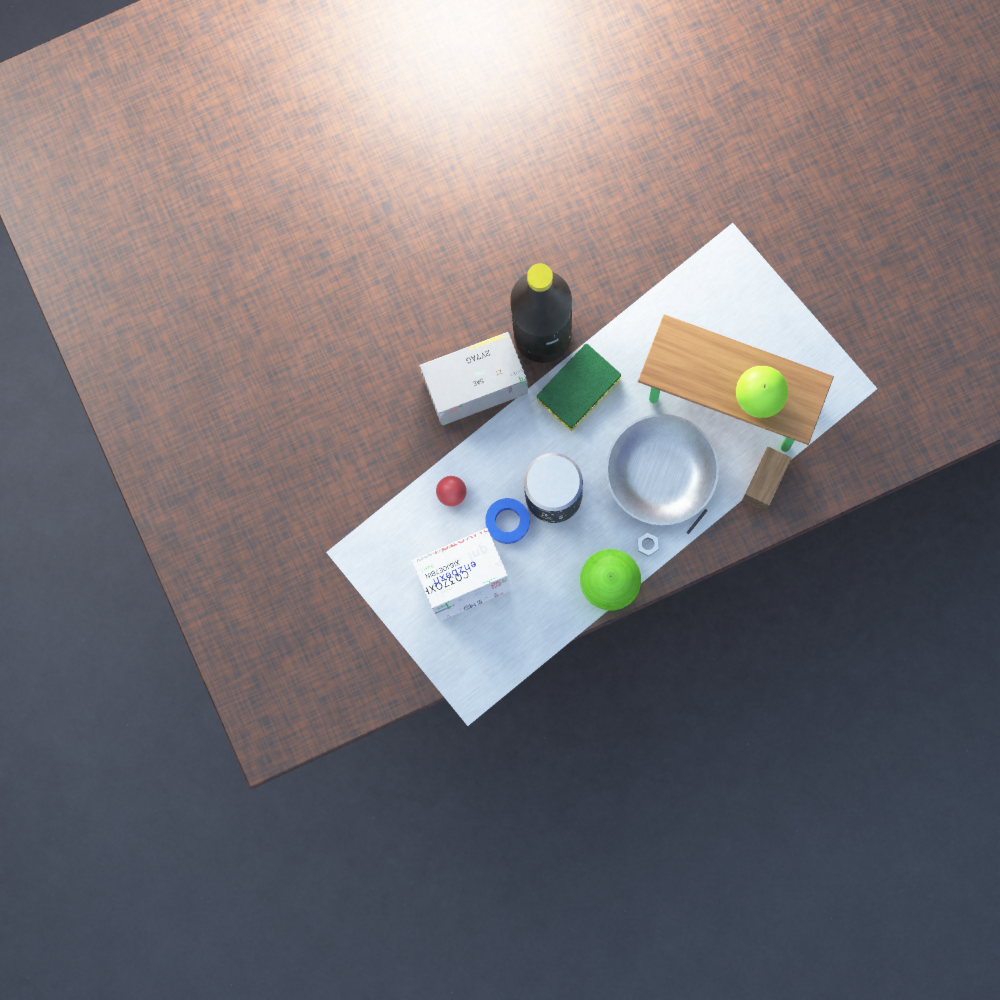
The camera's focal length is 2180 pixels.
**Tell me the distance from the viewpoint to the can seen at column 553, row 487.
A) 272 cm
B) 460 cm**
A

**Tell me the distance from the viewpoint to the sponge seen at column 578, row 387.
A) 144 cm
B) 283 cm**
B

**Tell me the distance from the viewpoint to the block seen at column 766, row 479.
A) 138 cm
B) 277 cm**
B

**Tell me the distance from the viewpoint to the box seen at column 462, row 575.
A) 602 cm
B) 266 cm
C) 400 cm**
B

